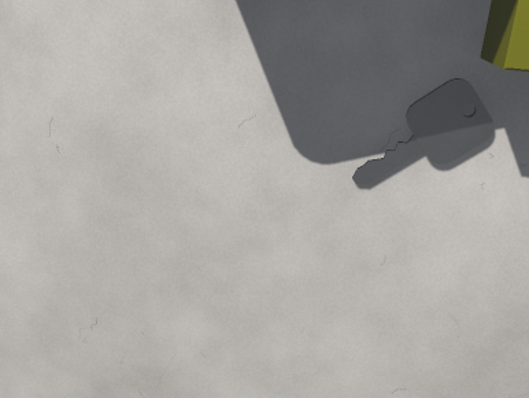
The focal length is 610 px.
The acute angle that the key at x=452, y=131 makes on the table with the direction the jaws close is 36°.
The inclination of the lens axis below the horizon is 70°.
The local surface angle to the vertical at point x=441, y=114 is 90°.
